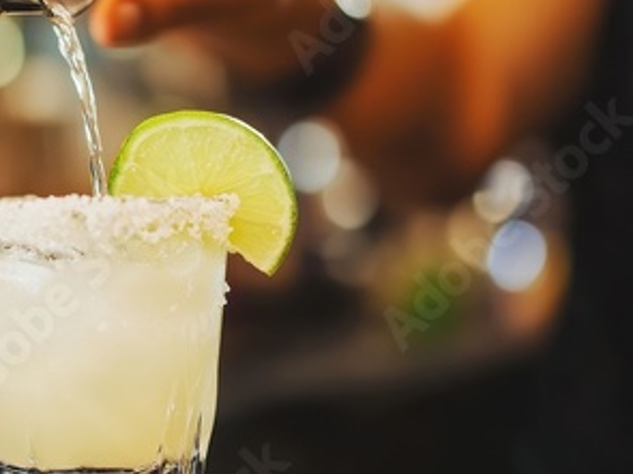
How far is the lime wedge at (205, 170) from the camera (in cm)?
59.5
